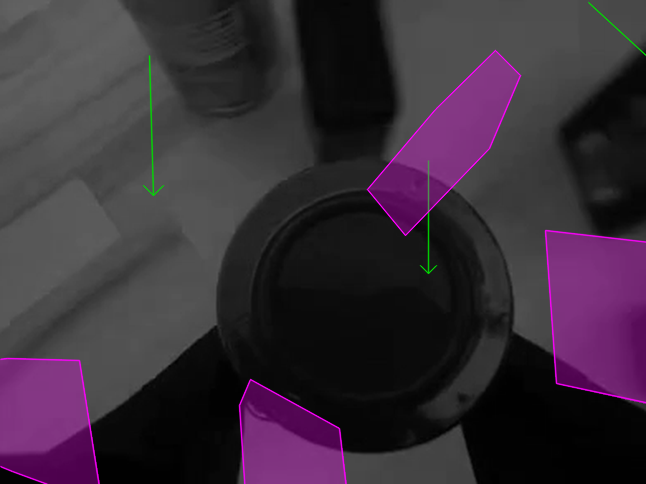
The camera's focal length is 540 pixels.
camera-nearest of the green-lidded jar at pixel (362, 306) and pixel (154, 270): the green-lidded jar at pixel (362, 306)
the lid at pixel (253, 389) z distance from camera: 79 mm
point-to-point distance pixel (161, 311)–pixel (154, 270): 21 mm
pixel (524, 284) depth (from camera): 254 mm
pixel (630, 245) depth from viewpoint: 256 mm
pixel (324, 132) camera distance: 193 mm
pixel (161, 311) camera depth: 256 mm
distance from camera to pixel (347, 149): 210 mm
